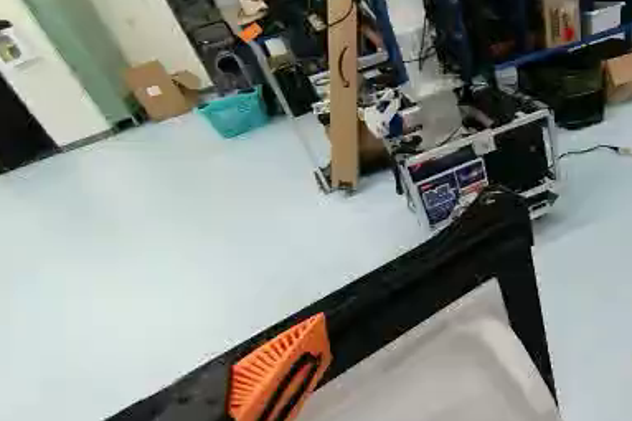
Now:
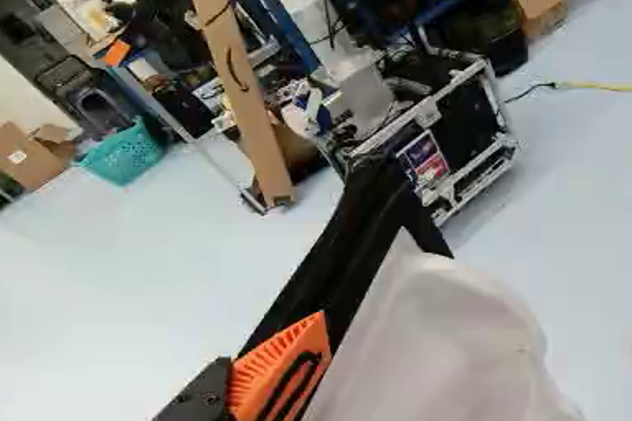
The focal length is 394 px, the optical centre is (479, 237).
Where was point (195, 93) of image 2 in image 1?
[310, 78]
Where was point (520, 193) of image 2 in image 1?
[551, 239]
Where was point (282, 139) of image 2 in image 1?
[362, 134]
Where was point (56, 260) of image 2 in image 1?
[154, 183]
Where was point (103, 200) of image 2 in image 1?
[207, 146]
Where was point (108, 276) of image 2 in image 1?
[188, 208]
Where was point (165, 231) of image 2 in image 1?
[245, 185]
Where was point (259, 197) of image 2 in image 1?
[328, 178]
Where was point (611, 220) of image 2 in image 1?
[625, 287]
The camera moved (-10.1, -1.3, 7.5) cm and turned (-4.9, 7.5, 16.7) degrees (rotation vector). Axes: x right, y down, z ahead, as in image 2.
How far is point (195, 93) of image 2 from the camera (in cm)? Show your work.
In image 1: (310, 78)
Lens distortion: small
Corrected for the turn = (310, 78) rotated by (4.9, -7.5, -16.7) degrees = (188, 94)
Shift in x = 188 - 195 = -7 px, too small to triangulate
Estimated depth ≈ 332.1 cm
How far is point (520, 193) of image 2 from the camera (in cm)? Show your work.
In image 1: (551, 239)
Lens distortion: small
Corrected for the turn = (551, 239) rotated by (4.9, -7.5, -16.7) degrees = (492, 193)
Shift in x = 492 - 520 = -28 px
Pixels from centre = 492 - 479 = 13 px
Depth = (focal length * move right - pixels from centre * move ahead) / shift = (394 * (-10.1) - 13 * 7.5) / (-28) = (-3979.4 - 97.5) / (-28) = -4076.9 / (-28) = 145.6 cm
